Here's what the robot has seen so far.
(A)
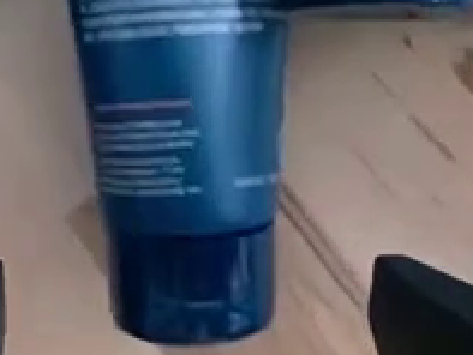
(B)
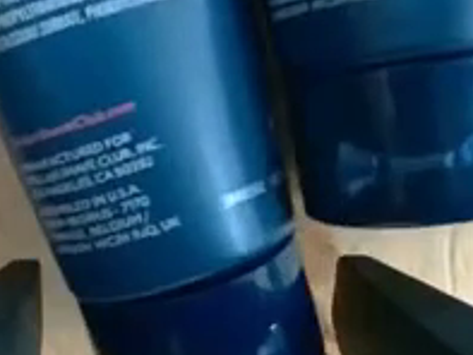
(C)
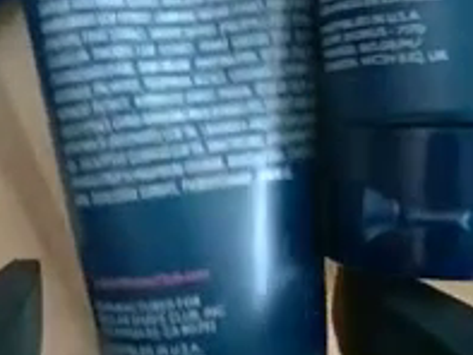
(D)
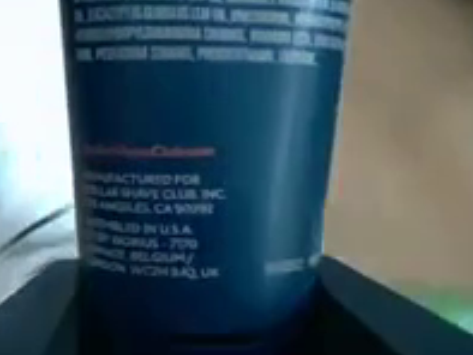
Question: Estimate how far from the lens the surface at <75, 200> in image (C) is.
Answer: 0.090 m

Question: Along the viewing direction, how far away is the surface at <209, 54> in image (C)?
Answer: 0.088 m

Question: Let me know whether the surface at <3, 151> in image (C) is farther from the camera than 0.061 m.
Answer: yes

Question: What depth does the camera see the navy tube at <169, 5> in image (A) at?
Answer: 0.112 m

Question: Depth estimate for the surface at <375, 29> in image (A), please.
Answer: 0.135 m

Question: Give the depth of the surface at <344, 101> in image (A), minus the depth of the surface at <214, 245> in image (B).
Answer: 0.053 m

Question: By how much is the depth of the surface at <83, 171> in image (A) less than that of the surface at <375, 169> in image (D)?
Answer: 0.104 m

